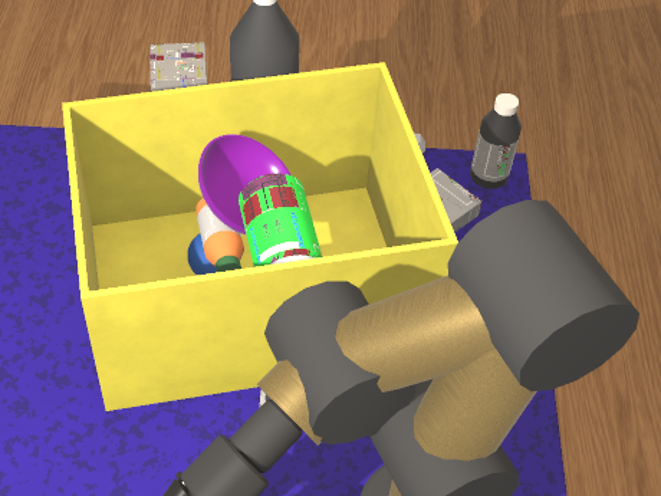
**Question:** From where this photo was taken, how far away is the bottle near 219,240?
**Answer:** 1.22 m.

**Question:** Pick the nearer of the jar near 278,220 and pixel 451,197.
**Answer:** The jar near 278,220.

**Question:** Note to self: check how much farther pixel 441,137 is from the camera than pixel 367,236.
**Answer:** 1.08 m.

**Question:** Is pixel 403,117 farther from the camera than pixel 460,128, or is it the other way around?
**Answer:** Pixel 460,128.

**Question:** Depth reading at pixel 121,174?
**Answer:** 1.32 m.

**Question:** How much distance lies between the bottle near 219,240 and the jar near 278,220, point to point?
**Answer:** 0.11 m.

